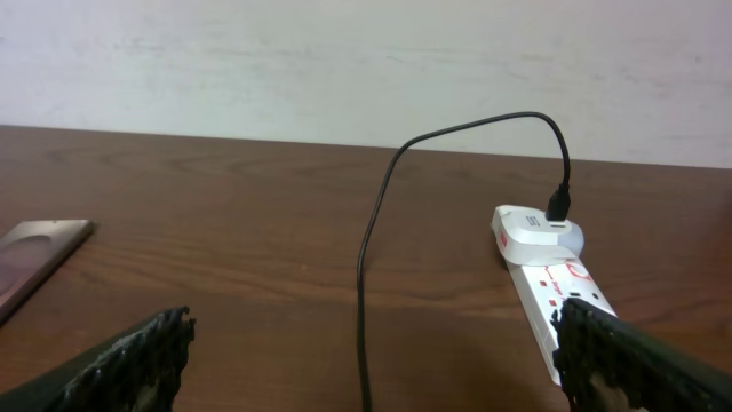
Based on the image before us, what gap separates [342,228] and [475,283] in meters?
0.153

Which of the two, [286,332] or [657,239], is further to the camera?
[657,239]

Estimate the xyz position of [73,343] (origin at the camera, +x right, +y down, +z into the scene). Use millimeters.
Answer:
(-220, 106, 280)

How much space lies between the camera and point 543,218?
0.336m

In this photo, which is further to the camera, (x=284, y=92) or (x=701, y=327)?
(x=284, y=92)

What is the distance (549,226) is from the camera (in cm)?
32.7

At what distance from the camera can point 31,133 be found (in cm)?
63.2

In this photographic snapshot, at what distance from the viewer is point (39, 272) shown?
33.2 cm

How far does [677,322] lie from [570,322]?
0.324 meters

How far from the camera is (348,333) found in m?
0.295

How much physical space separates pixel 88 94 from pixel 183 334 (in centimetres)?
69.9

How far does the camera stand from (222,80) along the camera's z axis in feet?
1.917

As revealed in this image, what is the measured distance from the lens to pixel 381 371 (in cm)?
26.7

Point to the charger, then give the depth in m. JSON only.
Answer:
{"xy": [533, 238], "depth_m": 0.318}

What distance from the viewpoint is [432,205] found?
0.465 m

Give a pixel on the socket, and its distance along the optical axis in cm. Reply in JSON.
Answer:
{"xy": [549, 263], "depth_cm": 32.9}

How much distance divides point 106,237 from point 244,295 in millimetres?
186

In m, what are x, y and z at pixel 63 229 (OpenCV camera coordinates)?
(-0.313, 0.026, 0.385)

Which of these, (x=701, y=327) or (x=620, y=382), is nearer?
(x=620, y=382)
